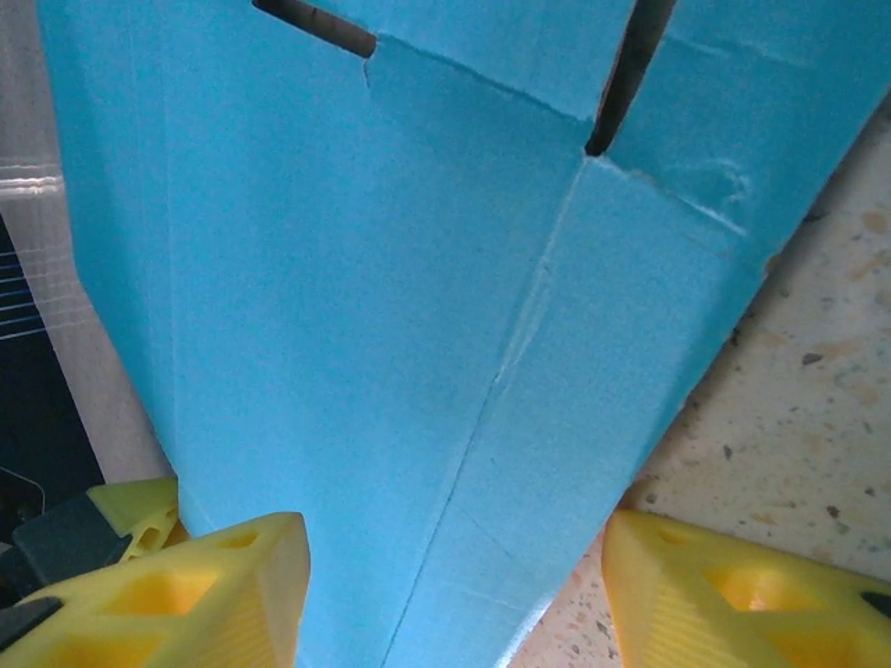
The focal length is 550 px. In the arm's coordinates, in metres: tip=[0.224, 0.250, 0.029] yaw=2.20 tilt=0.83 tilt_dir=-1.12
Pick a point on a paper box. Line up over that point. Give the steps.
Paper box: pixel (412, 323)
Where the gripper would land: (518, 501)
Offset right in the image ≈ -0.027 m
Offset up in the image ≈ 0.031 m
Image right, in the arm's axes = (cos(yaw), sin(yaw)) = (cos(2.20), sin(2.20)) = (-0.589, 0.808)
Image up, in the arm's axes = (-sin(yaw), cos(yaw)) = (-0.808, -0.589)
Move = offset right × image right + offset up × image up = -0.027 × (-0.589, 0.808) + 0.031 × (-0.808, -0.589) = (-0.009, -0.040) m
Goal = tip + move = (0.224, 0.250) + (-0.009, -0.040) = (0.215, 0.210) m
Length of the move = √((-0.009)² + (-0.040)²) = 0.041 m
Lined up before moving (within 0.02 m)? 0.041 ≥ 0.02, so no
